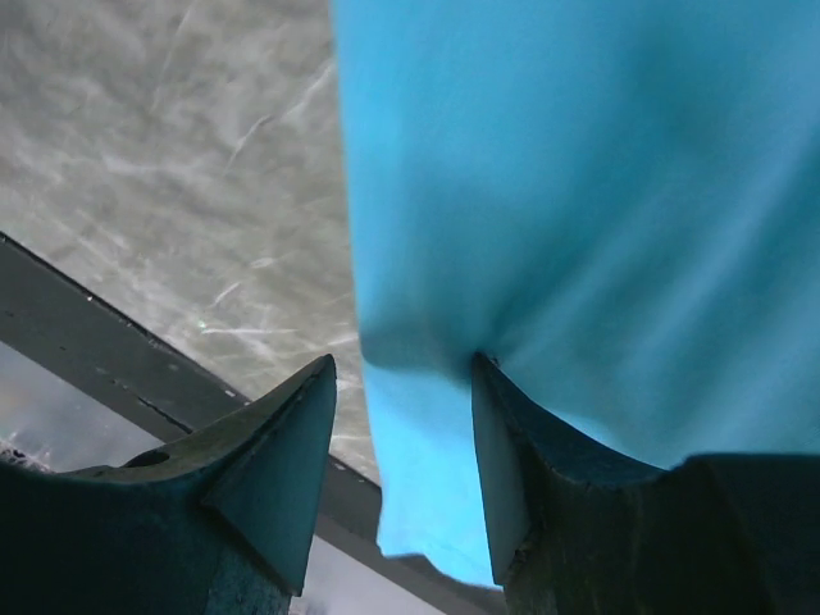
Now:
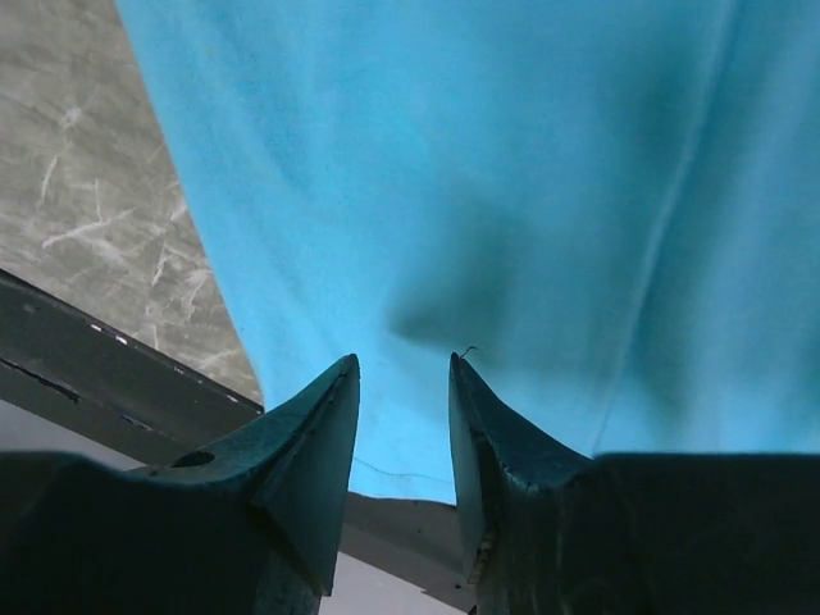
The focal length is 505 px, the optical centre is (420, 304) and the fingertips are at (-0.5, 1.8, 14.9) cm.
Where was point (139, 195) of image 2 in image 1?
[305, 322]
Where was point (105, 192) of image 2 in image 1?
[274, 314]
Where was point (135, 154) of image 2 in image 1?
[312, 297]
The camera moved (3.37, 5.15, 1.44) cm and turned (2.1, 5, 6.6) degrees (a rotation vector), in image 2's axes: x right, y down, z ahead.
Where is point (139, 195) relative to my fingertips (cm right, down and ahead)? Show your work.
In image 1: (305, 322)
Lens distortion: small
Without the rotation = (305, 322) rotated by (-2.1, -5, -6.6) degrees = (261, 357)
Shift in y = 357 − 195 = 162 px
Pixels from centre = 357 − 304 = 53 px
Depth = (focal length × move down − pixels from centre × move ahead) ÷ shift = (505 × 5.15 − 53 × 1.44) ÷ 162 = (2600.75 − 76.32) ÷ 162 = 2524.43 ÷ 162 = 15.6 cm
Right of the camera = (x − centre x) × depth ÷ focal length = (139 − 420) × 15.6 ÷ 505 = -8.7 cm
Down from the camera = (y − centre y) × depth ÷ focal length = (195 − 304) × 15.6 ÷ 505 = -3.4 cm
Offset = (right, down, depth) − fingertips = (-8.7, -3.4, 15.6) − (-0.5, 1.8, 14.9) = (-8.2, -5.2, 0.7) cm
Between the fingers? no
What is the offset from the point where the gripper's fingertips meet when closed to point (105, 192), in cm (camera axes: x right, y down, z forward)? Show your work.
In image 1: (274, 314)
Lens distortion: small
Without the rotation = (274, 314) rotated by (-2.1, -5, -6.6) degrees = (228, 353)
Shift in y = 353 − 192 = 161 px
Pixels from centre = 353 − 304 = 49 px
Depth = (focal length × move down − pixels from centre × move ahead) ÷ shift = (505 × 5.15 − 49 × 1.44) ÷ 161 = (2600.75 − 70.56) ÷ 161 = 2530.19 ÷ 161 = 15.7 cm
Right of the camera = (x − centre x) × depth ÷ focal length = (105 − 420) × 15.7 ÷ 505 = -9.8 cm
Down from the camera = (y − centre y) × depth ÷ focal length = (192 − 304) × 15.7 ÷ 505 = -3.5 cm
Offset = (right, down, depth) − fingertips = (-9.8, -3.5, 15.7) − (-0.5, 1.8, 14.9) = (-9.3, -5.3, 0.8) cm
Between the fingers? no
